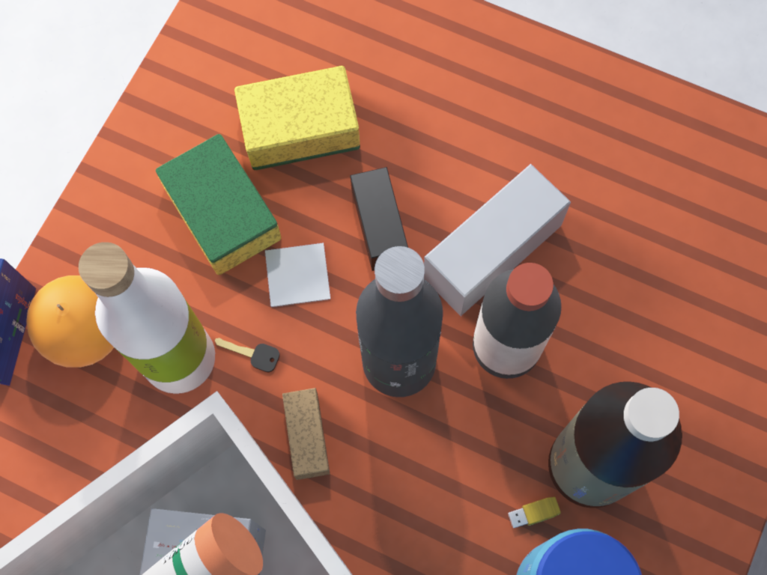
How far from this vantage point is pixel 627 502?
821mm

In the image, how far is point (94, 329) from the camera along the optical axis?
0.81 metres

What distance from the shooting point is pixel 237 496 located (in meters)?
0.82

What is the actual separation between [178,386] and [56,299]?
115 millimetres

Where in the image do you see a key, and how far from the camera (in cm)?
(255, 355), 85.7 cm

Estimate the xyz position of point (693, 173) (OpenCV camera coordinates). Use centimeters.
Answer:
(26.6, -9.8, 90.5)

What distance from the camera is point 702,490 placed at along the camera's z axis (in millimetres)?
823

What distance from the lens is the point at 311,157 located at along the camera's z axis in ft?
2.98

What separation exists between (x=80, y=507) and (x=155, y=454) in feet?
0.20

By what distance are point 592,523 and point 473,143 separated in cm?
33.4

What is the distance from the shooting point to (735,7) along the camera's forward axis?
173.7cm

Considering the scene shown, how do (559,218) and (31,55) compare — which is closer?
(559,218)

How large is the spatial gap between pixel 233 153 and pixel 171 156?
0.07 meters

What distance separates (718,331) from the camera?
33.94 inches

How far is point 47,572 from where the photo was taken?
0.78 meters

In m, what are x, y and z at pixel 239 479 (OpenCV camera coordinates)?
(-0.113, 0.150, 0.828)

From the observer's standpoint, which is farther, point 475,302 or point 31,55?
point 31,55

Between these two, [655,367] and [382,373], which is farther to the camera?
[655,367]
